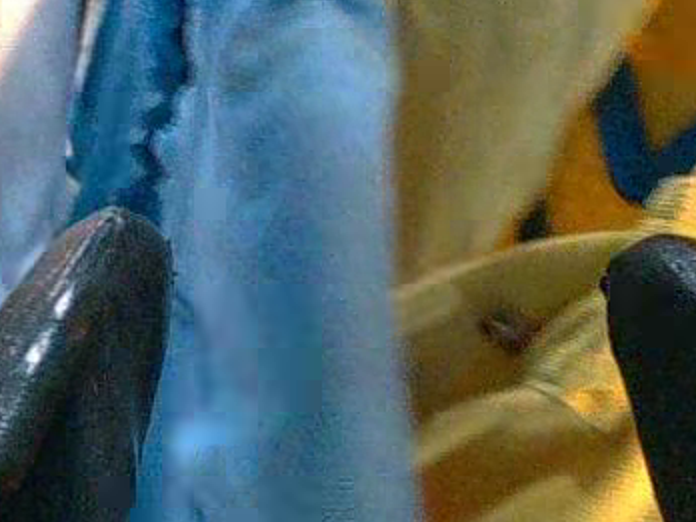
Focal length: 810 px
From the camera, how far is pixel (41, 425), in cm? 6.2 cm
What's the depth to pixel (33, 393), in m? 0.063 m
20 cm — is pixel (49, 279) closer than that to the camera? yes
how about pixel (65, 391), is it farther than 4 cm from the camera yes
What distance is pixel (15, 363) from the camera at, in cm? 6.6 cm
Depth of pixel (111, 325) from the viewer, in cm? 7.7 cm
